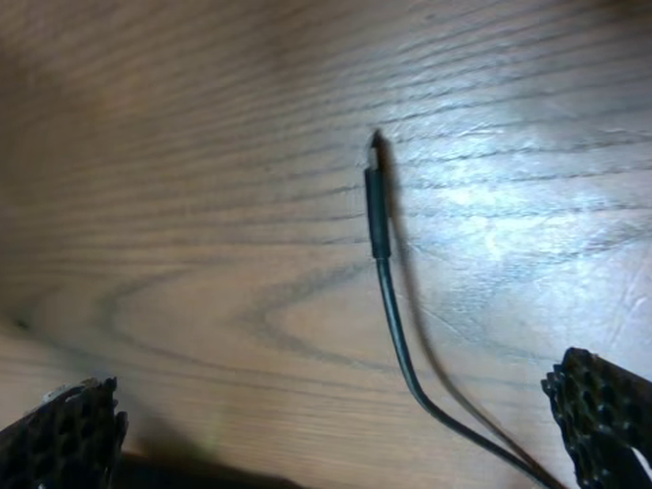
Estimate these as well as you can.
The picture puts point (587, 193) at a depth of five inches.
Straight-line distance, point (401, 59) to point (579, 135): two inches.
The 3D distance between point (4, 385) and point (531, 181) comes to eighteen inches.
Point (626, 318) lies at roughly six inches from the camera.
